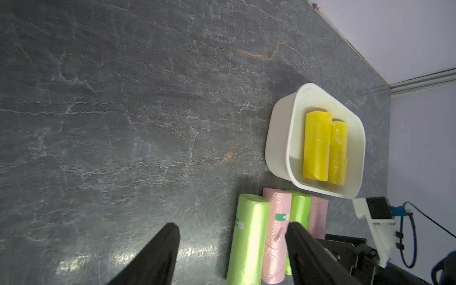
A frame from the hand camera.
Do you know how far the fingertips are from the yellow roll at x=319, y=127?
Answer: 296 millimeters
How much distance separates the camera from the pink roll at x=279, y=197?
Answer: 258 millimeters
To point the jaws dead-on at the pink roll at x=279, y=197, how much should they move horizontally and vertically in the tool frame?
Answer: Right 80 millimeters; down 105 millimeters
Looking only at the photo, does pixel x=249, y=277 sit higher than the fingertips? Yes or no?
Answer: No
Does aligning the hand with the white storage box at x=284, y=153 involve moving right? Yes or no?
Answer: Yes
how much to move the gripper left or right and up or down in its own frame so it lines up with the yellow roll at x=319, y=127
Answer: Right 178 millimeters; down 33 millimeters
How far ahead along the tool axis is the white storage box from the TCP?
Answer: 146 millimeters
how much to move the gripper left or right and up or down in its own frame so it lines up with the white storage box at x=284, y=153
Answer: Right 83 millimeters; down 38 millimeters
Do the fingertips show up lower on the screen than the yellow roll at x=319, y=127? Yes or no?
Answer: Yes
